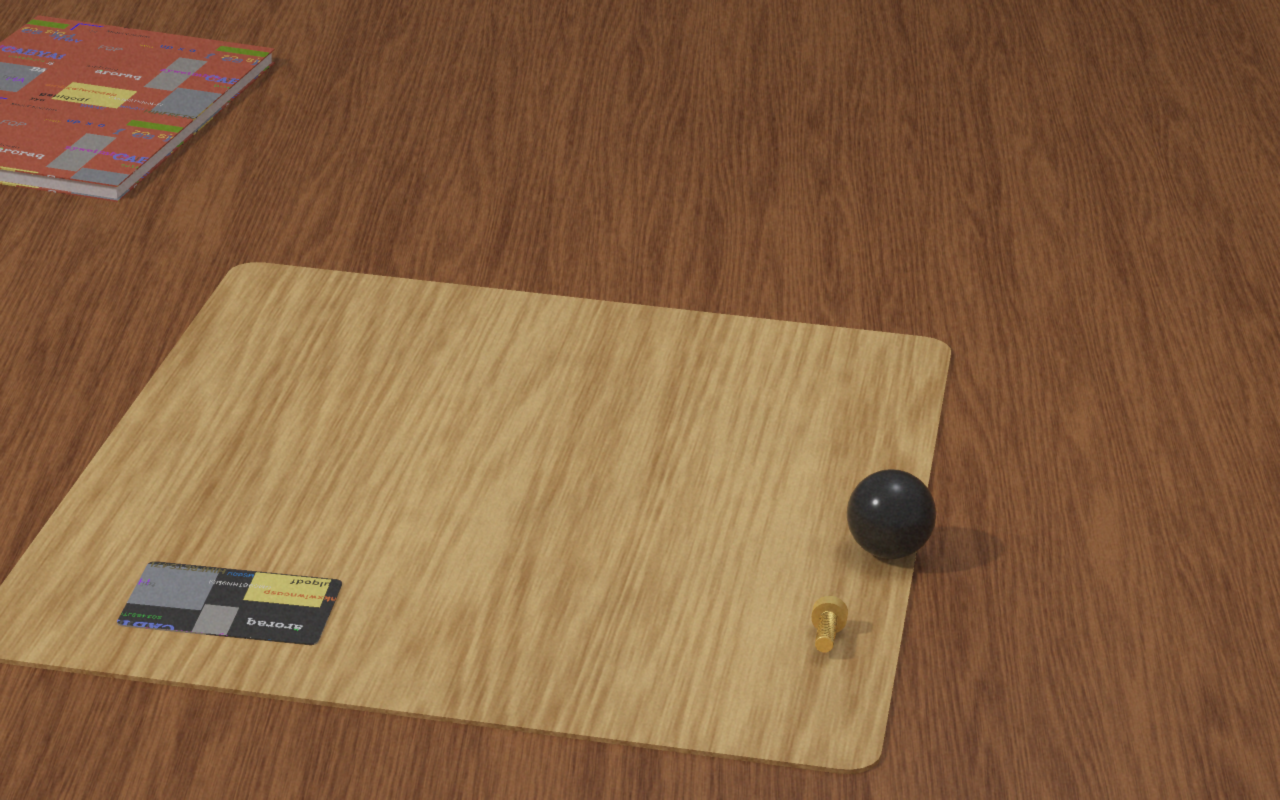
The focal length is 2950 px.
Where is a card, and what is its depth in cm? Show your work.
Position in the image: (231, 603)
Opposite edges: (132, 593), (330, 612)
Span in the image = sqrt((330 - 132)**2 + (612 - 593)**2) = 199 px
Real span ~ 8.6 cm
Distance from the camera = focal length * real span / span in the image = 2950 * 8.6 / 199 = 127.5 cm
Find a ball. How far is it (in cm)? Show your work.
Position in the image: (891, 514)
Opposite edges: (846, 514), (935, 514)
Span in the image = 935 - 846 = 89 px
Real span ~ 3.9 cm
Distance from the camera = focal length * real span / span in the image = 2950 * 3.9 / 89 = 129.3 cm
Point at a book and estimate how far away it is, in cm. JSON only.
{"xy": [109, 101], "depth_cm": 174.5}
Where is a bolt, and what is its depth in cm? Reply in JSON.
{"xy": [828, 621], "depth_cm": 124.2}
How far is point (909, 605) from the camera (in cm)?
128.4
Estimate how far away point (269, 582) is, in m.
1.271
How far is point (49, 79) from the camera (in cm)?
177.2
